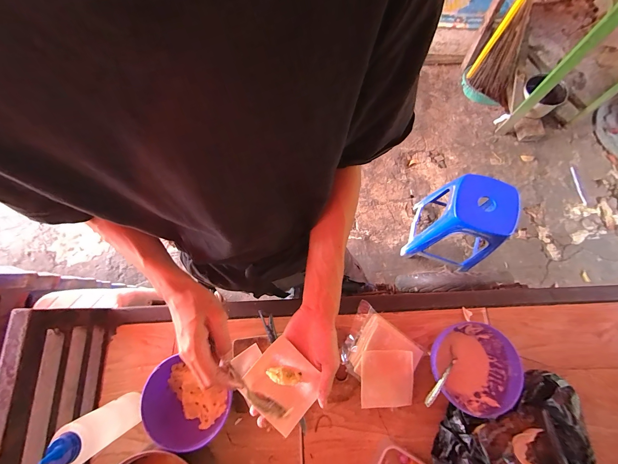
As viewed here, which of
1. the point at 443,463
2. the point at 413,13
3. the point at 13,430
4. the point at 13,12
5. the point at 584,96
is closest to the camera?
the point at 13,12

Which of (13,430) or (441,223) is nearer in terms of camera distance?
(13,430)

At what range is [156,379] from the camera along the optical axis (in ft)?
1.578

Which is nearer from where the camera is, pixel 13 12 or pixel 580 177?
pixel 13 12

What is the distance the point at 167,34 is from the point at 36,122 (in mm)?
118

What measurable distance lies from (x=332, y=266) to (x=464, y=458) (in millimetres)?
399

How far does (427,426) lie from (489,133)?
1.752m

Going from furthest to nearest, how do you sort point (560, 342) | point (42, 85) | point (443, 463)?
point (560, 342), point (443, 463), point (42, 85)

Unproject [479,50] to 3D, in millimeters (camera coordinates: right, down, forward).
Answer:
(1029, -1093, 1592)

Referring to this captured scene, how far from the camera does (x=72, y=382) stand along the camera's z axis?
47.1cm

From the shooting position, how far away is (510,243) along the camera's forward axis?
148.7cm

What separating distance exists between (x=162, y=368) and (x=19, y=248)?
177.1 centimetres

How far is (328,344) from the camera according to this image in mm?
381

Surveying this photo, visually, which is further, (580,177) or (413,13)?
(580,177)

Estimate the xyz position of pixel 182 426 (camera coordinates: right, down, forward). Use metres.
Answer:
(-0.228, 0.350, 0.474)

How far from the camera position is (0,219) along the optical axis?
5.278ft

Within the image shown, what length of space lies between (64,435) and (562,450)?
784 millimetres

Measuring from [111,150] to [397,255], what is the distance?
4.613 feet

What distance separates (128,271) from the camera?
1470 mm

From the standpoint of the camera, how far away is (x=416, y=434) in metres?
0.511

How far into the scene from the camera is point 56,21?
136 millimetres

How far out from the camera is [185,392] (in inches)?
19.56

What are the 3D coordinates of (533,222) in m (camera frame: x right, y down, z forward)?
(1.294, -0.052, 1.524)
